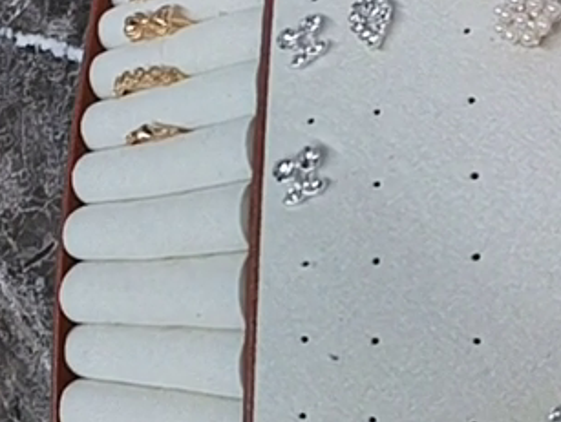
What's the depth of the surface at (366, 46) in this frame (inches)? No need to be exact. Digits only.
5
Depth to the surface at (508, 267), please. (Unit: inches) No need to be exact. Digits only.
4
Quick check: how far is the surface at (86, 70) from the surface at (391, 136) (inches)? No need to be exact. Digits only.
4
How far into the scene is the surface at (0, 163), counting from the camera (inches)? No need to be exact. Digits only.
9
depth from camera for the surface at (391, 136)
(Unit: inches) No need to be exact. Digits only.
5
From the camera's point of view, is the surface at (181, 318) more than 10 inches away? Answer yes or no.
No
